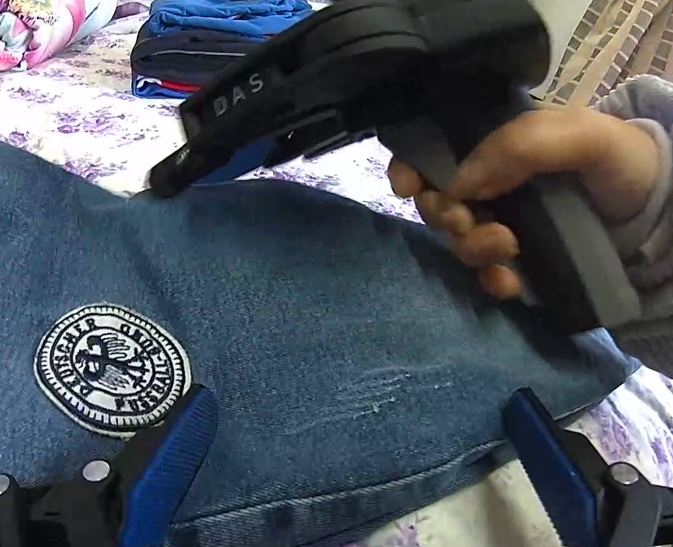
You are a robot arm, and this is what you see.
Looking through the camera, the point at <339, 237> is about 16.2 cm away.
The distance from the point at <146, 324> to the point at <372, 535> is 9.8 cm.
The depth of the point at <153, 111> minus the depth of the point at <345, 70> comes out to 22.4 cm.
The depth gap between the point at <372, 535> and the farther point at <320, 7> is 60.4 cm.
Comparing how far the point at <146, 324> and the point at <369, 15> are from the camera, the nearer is the point at <369, 15>.
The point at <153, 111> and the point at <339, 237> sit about 27.4 cm from each other.
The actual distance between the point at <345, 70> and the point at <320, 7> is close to 80.0 cm.
